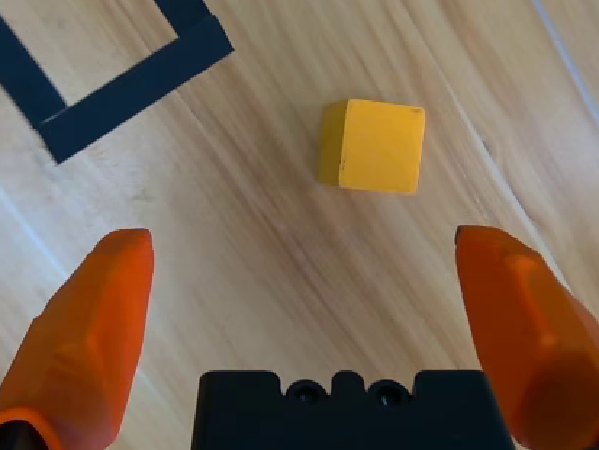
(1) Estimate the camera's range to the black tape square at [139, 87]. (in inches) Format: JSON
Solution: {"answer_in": 10.7}
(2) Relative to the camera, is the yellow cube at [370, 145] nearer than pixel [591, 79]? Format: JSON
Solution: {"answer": true}
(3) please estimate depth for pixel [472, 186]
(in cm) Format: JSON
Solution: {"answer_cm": 31.4}
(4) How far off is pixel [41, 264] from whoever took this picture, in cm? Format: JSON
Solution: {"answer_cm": 27.1}
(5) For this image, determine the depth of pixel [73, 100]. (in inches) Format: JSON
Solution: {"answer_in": 10.5}
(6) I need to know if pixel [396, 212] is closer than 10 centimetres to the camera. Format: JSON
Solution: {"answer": false}
